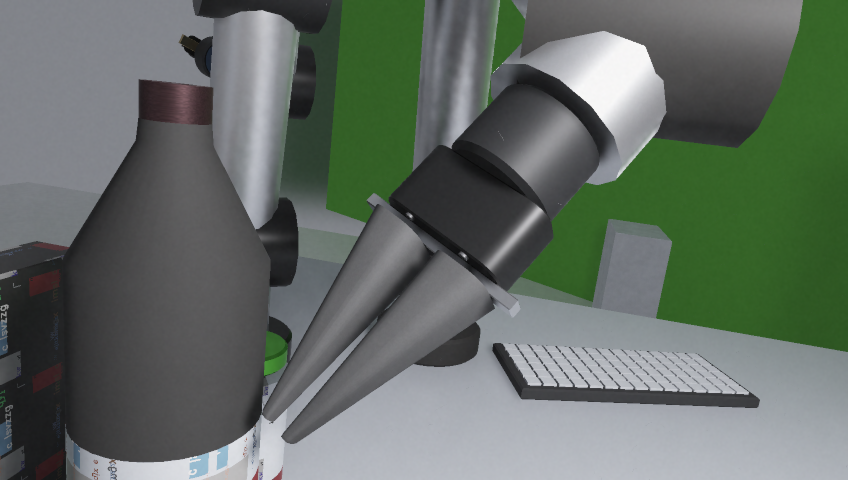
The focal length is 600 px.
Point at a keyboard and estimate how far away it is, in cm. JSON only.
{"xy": [618, 376], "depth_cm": 73.5}
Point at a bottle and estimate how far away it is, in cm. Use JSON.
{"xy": [166, 310], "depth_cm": 24.0}
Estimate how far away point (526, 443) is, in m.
0.594
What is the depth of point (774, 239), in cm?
327.6
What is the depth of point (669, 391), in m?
0.717
